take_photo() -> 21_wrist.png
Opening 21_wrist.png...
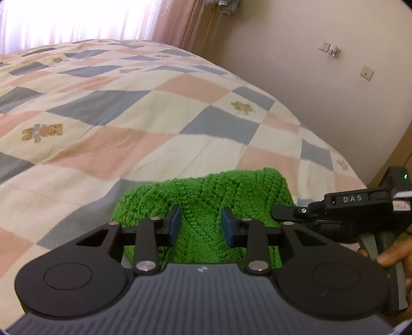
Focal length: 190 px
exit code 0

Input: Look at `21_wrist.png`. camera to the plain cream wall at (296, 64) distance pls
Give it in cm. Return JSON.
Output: {"result_cm": 129.0}
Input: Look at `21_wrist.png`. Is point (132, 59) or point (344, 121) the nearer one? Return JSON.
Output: {"result": "point (132, 59)"}
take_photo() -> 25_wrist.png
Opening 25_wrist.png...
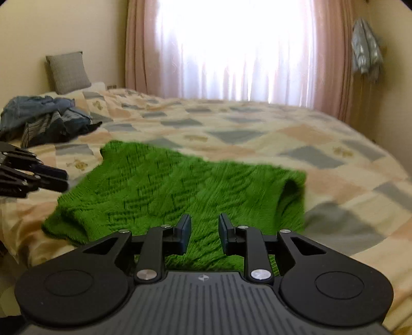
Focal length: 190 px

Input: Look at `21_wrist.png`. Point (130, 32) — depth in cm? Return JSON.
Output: {"result_cm": 127.9}
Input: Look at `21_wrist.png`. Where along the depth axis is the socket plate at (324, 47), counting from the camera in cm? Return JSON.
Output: {"result_cm": 104.1}
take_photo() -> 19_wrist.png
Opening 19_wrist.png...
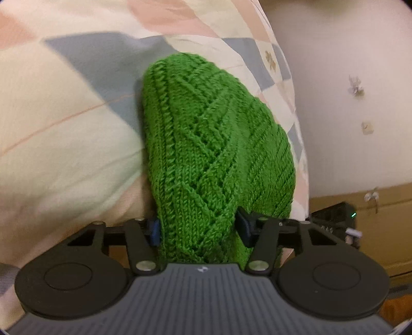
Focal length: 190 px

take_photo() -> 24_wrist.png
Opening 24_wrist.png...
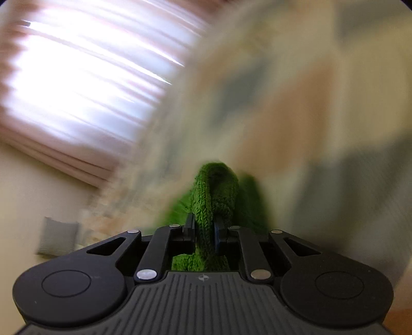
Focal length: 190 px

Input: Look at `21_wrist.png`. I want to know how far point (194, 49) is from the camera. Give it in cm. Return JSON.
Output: {"result_cm": 174.6}
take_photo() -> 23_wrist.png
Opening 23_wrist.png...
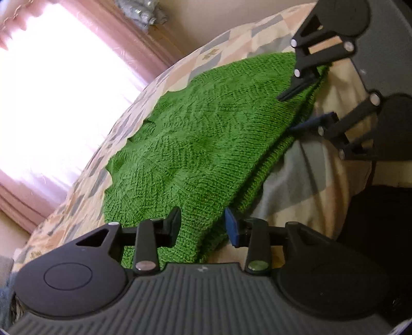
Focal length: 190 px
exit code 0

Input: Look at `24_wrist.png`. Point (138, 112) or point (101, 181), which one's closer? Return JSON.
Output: {"result": "point (138, 112)"}
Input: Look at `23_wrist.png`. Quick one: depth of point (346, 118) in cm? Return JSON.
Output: {"result_cm": 10.8}
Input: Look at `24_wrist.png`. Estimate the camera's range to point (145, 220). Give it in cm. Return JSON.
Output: {"result_cm": 54.6}
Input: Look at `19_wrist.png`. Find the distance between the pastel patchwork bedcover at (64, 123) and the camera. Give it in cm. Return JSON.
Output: {"result_cm": 8.5}
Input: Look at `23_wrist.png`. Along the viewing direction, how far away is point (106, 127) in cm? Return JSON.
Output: {"result_cm": 176.5}
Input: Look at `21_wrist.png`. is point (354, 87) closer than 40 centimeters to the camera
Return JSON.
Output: {"result": false}
